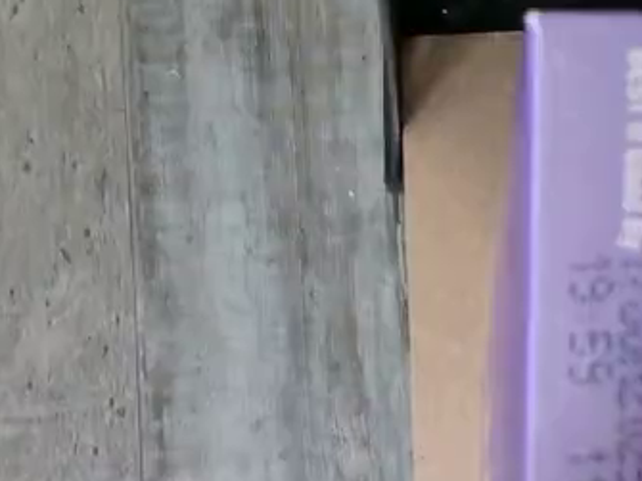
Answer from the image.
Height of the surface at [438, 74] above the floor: 7.4 cm
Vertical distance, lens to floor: 38.0 cm
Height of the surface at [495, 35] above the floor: 7.5 cm
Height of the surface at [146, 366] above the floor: 0.0 cm
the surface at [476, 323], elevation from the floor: 7.4 cm
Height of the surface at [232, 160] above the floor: 0.0 cm
